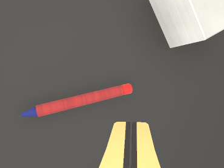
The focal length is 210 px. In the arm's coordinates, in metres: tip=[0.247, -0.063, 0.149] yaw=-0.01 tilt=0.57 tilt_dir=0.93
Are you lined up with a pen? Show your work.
Pen: at (77, 101)
Spot straight below the gripper: (99, 104)
Gap right in the picture ≈ -0.018 m
Gap up in the picture ≈ 0.004 m
Picture right, in the arm's axes = (cos(yaw), sin(yaw)) = (cos(-0.01), sin(-0.01)) = (1.000, -0.010)
Picture up, in the arm's axes = (-sin(yaw), cos(yaw)) = (0.010, 1.000)
Move = gap right × picture right + gap up × picture up = -0.018 × (1.000, -0.010) + 0.004 × (0.010, 1.000) = (-0.018, 0.004) m
New position = tip + move = (0.247, -0.063) + (-0.018, 0.004) = (0.229, -0.059) m
Length of the move = √((-0.018)² + 0.004²) = 0.018 m
Lined up (within 0.02 m)? 0.018 < 0.02, so yes
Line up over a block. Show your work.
Block: at (198, 3)
Spot straight below the gripper: (99, 104)
Gap right in the picture ≈ 0.058 m
Gap up in the picture ≈ 0.076 m
Picture right, in the arm's axes = (cos(yaw), sin(yaw)) = (cos(-0.01), sin(-0.01)) = (1.000, -0.010)
Picture up, in the arm's axes = (-sin(yaw), cos(yaw)) = (0.010, 1.000)
Move = gap right × picture right + gap up × picture up = 0.058 × (1.000, -0.010) + 0.076 × (0.010, 1.000) = (0.059, 0.075) m
New position = tip + move = (0.247, -0.063) + (0.059, 0.075) = (0.306, 0.012) m
Length of the move = √(0.059² + 0.075²) = 0.095 m
Lined up before the move (within 0.02 m)? 0.095 ≥ 0.02, so no
